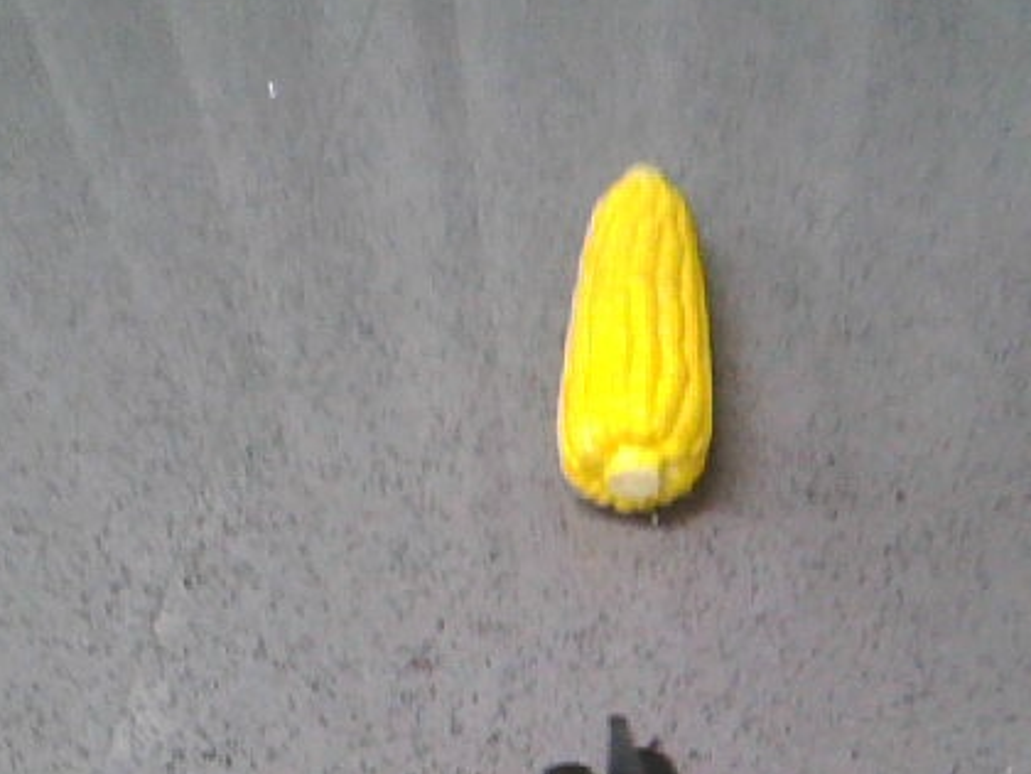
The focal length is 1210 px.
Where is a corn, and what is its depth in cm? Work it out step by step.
Pixel: (634, 421)
Edge pixels: (568, 339), (708, 339)
Apparent size = 708 - 568 = 140 px
Real size ≈ 4.7 cm
Distance from the camera = focal length * real size / apparent size = 1210 * 4.7 / 140 = 40.6 cm
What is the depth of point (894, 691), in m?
0.353
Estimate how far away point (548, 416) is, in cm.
43.5
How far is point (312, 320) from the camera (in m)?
0.474
